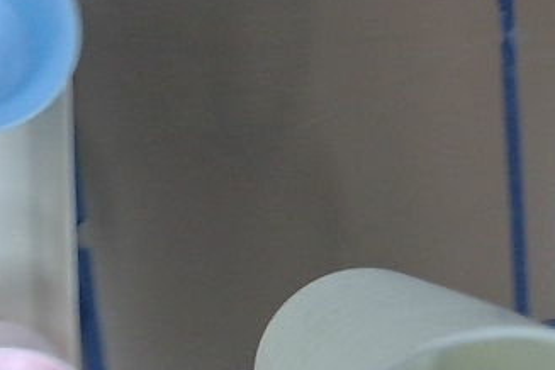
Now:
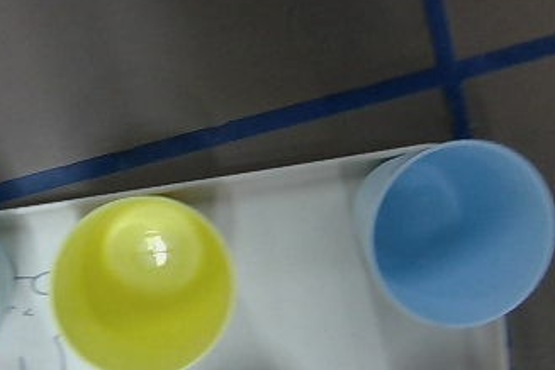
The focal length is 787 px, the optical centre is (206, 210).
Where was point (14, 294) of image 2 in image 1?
out of view
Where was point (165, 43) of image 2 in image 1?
out of view
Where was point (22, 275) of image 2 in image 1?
out of view
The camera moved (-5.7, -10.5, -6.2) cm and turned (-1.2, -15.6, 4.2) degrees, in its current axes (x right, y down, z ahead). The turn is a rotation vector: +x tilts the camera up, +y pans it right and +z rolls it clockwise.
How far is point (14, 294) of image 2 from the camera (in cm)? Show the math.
Same point in image 1: out of view, so can't triangulate
Estimated depth ≈ 40.1 cm
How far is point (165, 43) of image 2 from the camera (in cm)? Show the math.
Same point in image 1: out of view, so can't triangulate
Estimated depth ≈ 40.6 cm
